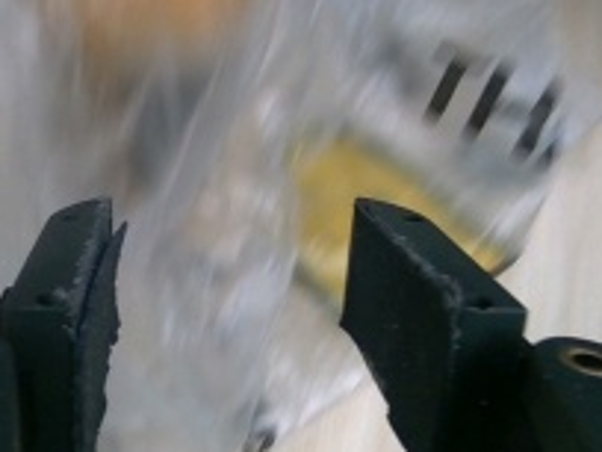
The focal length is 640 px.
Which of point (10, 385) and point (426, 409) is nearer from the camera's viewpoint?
point (10, 385)

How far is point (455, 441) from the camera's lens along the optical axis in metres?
0.082

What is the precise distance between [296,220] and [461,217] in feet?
0.204

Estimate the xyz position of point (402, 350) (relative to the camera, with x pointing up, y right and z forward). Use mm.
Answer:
(-17, 13, 90)

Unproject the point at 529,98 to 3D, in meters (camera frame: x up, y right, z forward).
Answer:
(0.045, 0.078, 0.241)

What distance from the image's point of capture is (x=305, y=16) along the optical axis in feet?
0.890

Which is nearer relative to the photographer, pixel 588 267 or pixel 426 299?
pixel 426 299

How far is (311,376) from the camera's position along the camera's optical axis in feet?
0.791

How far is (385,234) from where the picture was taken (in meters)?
0.095

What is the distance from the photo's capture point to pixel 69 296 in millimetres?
72

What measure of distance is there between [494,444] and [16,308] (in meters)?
0.059

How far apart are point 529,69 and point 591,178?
0.263 ft

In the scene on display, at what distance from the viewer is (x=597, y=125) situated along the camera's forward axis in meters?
0.309

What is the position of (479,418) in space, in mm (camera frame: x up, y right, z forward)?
(-23, 20, 81)

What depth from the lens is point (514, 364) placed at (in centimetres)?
7.9

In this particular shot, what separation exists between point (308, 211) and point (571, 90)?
0.141 metres

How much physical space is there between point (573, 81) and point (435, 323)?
268 millimetres

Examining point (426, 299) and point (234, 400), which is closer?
point (426, 299)

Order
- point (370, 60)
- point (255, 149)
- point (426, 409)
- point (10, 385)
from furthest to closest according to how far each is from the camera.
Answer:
point (370, 60) > point (255, 149) > point (426, 409) > point (10, 385)

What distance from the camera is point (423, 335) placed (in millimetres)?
85

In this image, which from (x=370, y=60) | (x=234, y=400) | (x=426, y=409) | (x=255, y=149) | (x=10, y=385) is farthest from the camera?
(x=370, y=60)

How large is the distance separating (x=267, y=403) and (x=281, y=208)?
0.072 m

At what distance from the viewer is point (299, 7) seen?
270 millimetres
